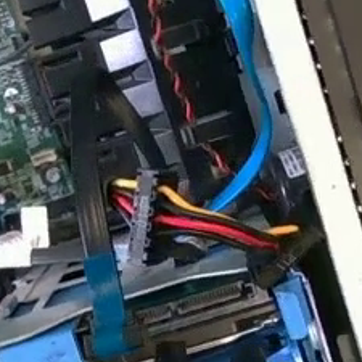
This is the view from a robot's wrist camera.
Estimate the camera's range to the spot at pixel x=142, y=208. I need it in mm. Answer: The depth is 158 millimeters.
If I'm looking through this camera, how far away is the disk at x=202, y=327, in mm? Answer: It's about 206 millimeters away.
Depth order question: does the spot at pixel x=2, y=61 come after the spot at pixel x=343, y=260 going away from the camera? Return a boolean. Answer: True
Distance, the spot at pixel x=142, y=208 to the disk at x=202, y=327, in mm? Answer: Somewhere around 65 millimeters.
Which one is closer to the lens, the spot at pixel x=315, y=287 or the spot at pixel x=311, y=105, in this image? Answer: The spot at pixel x=311, y=105 is closer.
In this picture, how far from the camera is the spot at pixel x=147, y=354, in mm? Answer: Depth: 208 millimeters.
